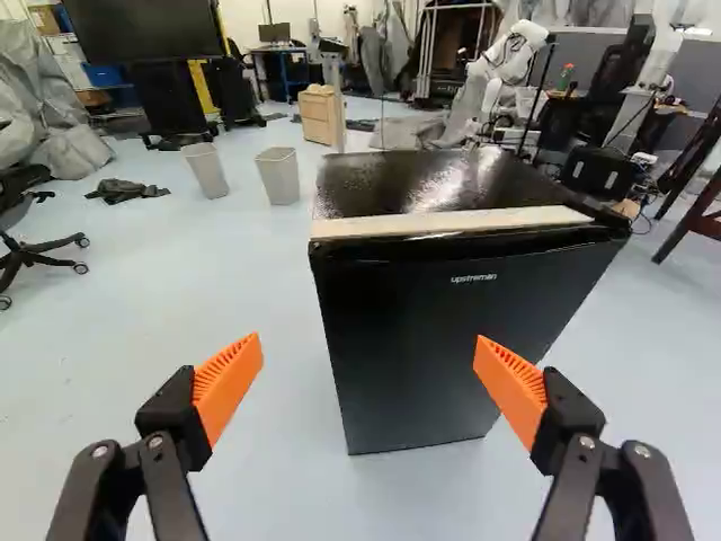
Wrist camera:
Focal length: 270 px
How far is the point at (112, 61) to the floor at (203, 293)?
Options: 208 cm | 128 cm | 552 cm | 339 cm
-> 339 cm
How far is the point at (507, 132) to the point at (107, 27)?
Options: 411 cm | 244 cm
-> 411 cm
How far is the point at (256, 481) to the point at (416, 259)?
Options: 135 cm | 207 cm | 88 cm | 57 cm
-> 88 cm
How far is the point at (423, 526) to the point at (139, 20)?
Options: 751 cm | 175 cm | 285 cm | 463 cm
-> 463 cm
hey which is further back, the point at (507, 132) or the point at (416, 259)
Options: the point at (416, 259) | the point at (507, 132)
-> the point at (507, 132)
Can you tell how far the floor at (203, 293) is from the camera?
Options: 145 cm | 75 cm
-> 145 cm
